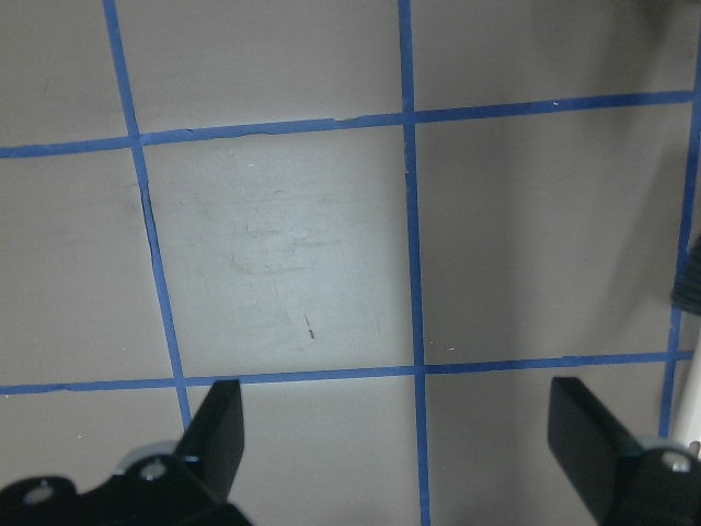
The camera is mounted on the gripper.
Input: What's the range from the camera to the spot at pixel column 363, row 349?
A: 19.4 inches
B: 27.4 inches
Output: A
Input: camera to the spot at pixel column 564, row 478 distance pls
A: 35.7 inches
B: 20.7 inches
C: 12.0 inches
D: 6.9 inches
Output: B
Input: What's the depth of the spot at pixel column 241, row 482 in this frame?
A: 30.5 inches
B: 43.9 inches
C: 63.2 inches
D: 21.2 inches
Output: D
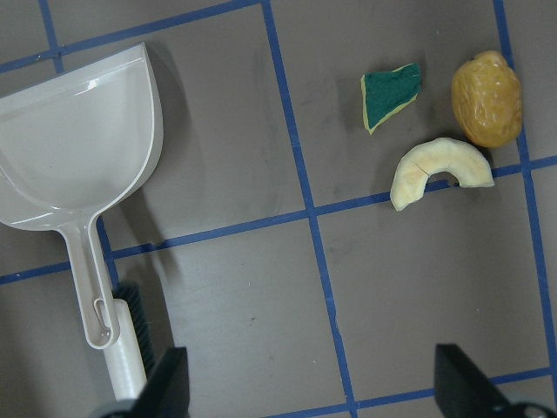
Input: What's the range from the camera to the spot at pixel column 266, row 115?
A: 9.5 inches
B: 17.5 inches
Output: B
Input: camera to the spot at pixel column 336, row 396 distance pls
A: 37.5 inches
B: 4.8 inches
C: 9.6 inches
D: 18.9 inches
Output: D
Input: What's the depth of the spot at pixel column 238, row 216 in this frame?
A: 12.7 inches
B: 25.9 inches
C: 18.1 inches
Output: C
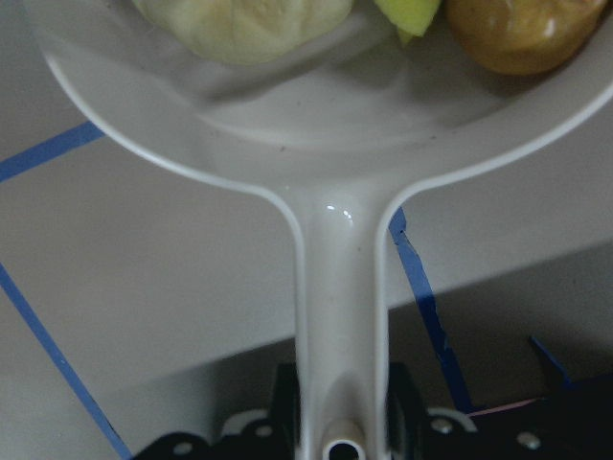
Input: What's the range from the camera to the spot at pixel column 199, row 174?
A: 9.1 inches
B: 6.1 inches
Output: B
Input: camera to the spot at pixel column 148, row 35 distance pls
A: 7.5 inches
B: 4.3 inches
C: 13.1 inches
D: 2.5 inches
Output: A
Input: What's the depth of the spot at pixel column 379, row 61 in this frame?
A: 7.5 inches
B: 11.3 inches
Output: A
